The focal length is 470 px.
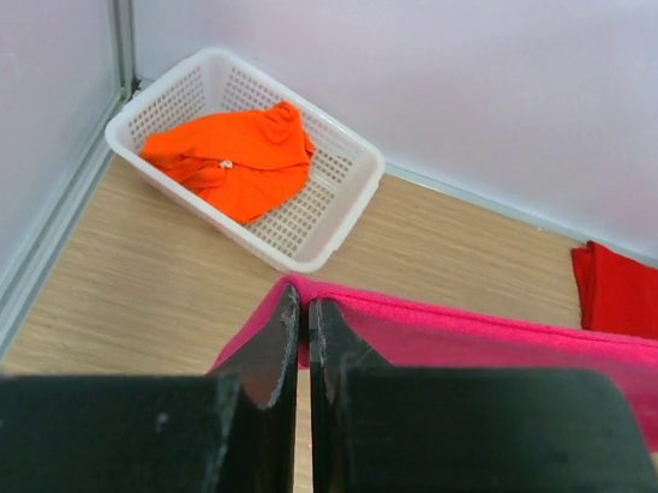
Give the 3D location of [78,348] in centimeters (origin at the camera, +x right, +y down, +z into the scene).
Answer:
(-31.4, 12.8, 58.2)

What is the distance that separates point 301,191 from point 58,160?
0.368 meters

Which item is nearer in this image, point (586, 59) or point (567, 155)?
point (586, 59)

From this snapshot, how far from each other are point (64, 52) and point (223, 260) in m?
0.345

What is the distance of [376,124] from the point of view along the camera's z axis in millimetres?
817

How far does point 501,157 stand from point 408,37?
28.8 cm

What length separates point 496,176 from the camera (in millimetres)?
877

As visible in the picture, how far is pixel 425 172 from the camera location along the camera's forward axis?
898mm

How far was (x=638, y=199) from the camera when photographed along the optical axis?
34.06 inches

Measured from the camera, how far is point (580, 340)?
0.174 meters

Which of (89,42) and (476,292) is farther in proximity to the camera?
(476,292)

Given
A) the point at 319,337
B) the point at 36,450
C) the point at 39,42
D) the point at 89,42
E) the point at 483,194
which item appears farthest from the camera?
the point at 483,194

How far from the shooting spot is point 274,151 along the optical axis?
2.439ft

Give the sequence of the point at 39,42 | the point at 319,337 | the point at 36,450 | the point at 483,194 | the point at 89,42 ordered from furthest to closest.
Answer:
the point at 483,194 > the point at 89,42 > the point at 39,42 > the point at 319,337 > the point at 36,450

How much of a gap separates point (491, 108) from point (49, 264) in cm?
69.2

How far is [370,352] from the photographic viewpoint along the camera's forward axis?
0.095 m

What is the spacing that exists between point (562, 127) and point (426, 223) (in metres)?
0.266

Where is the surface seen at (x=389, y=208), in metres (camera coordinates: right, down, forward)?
(0.107, -0.068, 0.838)

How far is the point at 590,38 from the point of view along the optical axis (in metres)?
0.630

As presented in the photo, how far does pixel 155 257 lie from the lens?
66.7cm

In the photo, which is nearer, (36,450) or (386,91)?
(36,450)

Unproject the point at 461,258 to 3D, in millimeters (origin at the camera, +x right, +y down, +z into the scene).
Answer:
(233, 21, 836)

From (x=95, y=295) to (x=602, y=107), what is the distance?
2.565ft
